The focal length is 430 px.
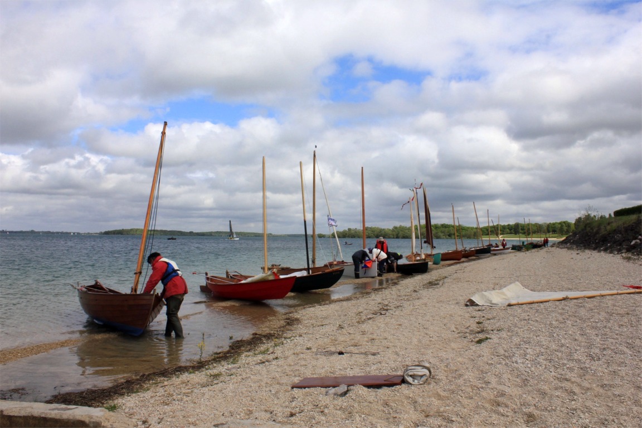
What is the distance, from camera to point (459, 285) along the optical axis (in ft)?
55.0

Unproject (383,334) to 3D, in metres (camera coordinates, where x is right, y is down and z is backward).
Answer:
(1.29, 2.50, -8.92)

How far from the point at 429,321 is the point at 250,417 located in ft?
19.2

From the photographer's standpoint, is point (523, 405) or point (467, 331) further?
point (467, 331)

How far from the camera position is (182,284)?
36.9 ft

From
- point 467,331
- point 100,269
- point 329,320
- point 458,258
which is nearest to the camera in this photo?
point 467,331

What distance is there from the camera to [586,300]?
404 inches

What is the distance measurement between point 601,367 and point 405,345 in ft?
9.85

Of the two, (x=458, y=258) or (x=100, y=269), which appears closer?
(x=100, y=269)

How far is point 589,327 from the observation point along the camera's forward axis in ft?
25.1

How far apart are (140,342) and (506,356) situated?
880 centimetres

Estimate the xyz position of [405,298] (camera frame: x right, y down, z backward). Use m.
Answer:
(3.02, 3.02, -15.38)

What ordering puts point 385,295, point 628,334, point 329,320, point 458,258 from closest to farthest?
1. point 628,334
2. point 329,320
3. point 385,295
4. point 458,258

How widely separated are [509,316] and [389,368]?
4.16 meters

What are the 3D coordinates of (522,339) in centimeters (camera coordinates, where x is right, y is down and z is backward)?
(337, 209, -718)

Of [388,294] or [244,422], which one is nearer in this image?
[244,422]

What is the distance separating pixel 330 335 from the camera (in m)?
9.70

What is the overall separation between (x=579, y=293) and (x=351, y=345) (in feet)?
21.9

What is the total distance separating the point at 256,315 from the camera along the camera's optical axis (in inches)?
583

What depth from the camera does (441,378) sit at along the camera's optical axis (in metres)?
5.54

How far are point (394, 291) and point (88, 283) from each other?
17742 mm

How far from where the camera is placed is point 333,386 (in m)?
5.54

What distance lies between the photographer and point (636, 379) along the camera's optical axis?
523 centimetres
